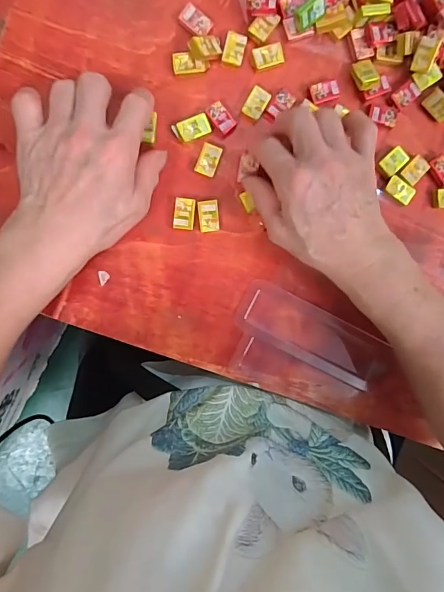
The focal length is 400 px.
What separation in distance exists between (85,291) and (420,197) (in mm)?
308

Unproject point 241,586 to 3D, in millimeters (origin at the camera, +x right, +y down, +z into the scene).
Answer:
(10, 140, 195)

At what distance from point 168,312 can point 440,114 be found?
295 millimetres

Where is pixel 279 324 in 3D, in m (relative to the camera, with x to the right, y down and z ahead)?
(0.051, 0.026, 0.362)

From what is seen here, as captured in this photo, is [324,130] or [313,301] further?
[313,301]

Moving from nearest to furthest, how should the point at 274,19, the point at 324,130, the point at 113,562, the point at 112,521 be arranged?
the point at 113,562 → the point at 112,521 → the point at 324,130 → the point at 274,19

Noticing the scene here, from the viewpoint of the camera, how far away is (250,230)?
0.35 meters

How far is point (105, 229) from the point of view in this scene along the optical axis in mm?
276

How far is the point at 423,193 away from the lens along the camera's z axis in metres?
0.36

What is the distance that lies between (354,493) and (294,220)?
0.20 m

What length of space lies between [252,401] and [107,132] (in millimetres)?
237

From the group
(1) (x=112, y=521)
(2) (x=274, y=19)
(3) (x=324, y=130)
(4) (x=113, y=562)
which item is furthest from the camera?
(2) (x=274, y=19)

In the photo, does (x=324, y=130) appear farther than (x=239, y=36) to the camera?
No

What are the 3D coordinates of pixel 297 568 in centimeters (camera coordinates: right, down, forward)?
(3.9, 14.2, 21.1)

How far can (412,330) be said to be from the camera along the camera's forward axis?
287 mm

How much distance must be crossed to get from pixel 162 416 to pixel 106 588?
0.550ft

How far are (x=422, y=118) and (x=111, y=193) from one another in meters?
0.29

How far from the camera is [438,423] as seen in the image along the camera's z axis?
0.998ft

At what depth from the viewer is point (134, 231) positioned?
33.5 centimetres

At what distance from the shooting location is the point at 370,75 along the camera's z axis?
340 millimetres

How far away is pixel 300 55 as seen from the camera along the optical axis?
0.35 meters

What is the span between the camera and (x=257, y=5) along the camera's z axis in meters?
0.33

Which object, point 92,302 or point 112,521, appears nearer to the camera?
point 112,521
